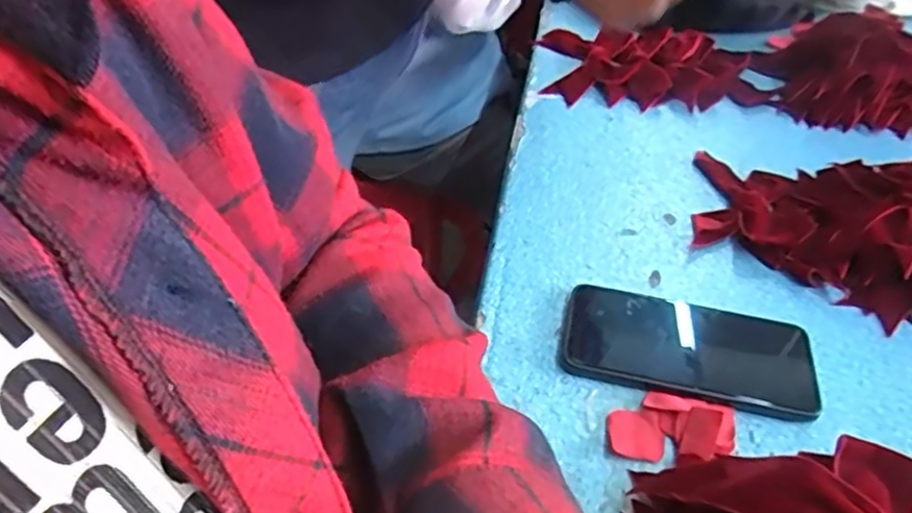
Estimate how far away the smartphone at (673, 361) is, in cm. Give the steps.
Edge pixels: (562, 325), (816, 378)
Actual size parallel to the image plane: about 17.6 cm
Size in pixels = sqrt((816 - 562)^2 + (378 - 325)^2) = 259 px
Focal length: about 670 px
Distance = focal length * actual size / size in pixels = 670 * 17.6 / 259 = 45.5 cm
